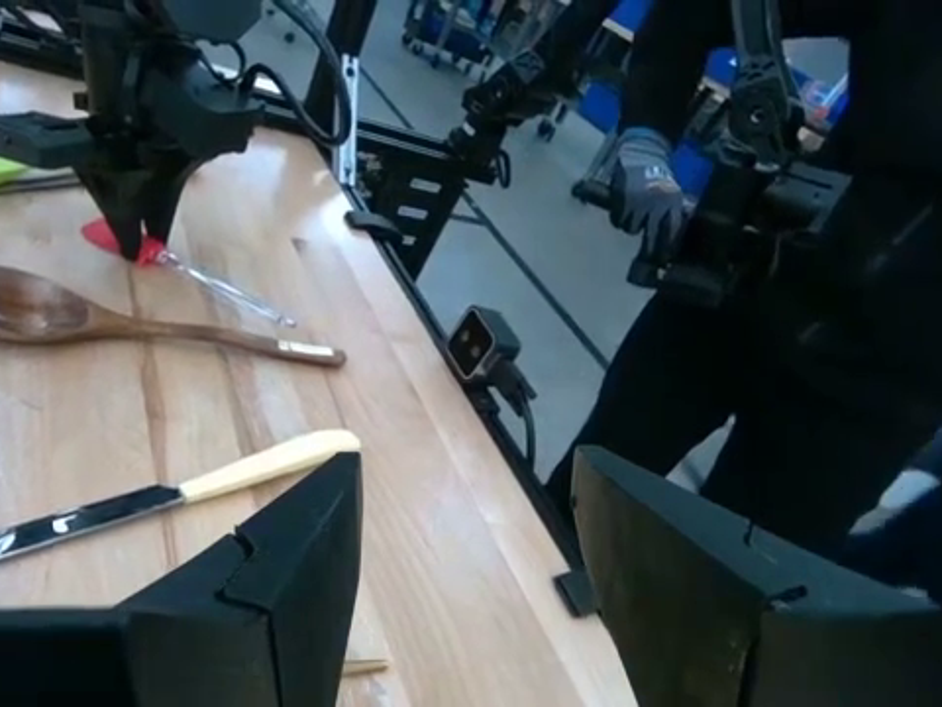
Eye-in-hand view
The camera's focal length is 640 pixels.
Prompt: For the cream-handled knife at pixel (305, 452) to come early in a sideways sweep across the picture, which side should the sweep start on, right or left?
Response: Left.

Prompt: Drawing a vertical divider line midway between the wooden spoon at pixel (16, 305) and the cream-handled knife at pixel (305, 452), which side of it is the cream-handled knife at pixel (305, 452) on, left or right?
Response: Right.

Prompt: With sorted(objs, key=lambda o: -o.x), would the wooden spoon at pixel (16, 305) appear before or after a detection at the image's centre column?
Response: After.

